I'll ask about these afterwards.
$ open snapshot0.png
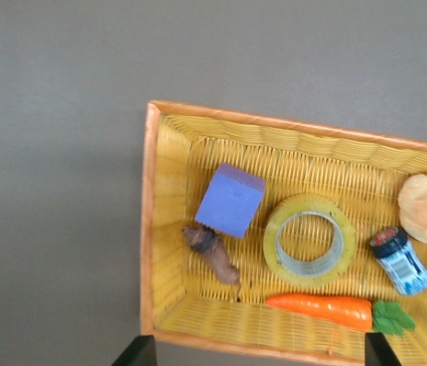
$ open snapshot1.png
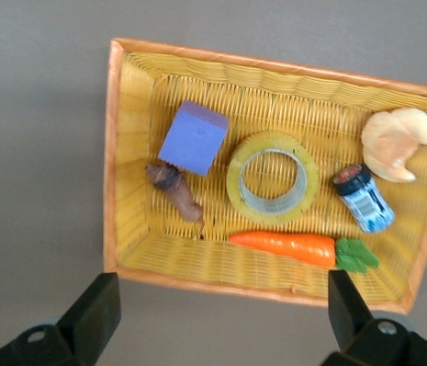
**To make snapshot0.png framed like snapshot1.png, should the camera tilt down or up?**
Down

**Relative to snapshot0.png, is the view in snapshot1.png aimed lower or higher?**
Lower

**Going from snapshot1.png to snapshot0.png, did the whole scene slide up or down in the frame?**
Down

